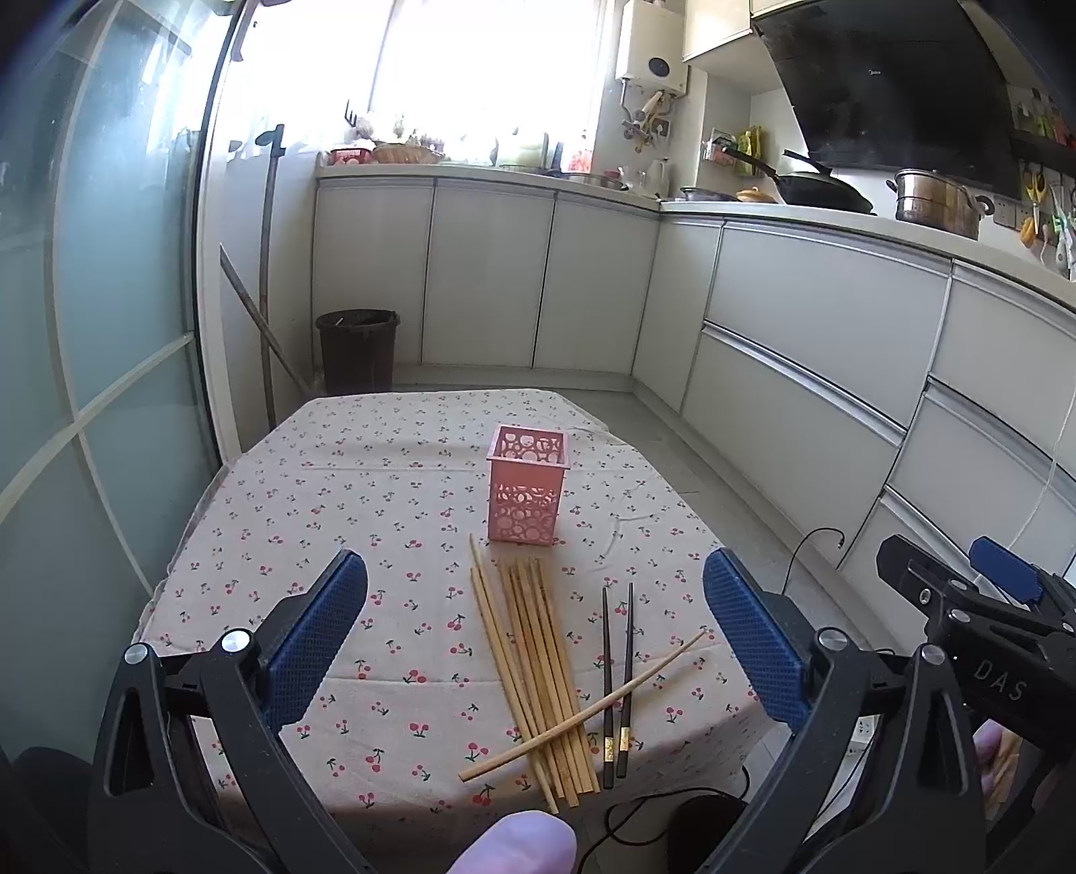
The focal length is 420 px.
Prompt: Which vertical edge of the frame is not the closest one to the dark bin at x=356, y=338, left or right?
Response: Right.

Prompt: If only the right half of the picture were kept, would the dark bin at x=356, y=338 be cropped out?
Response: Yes.

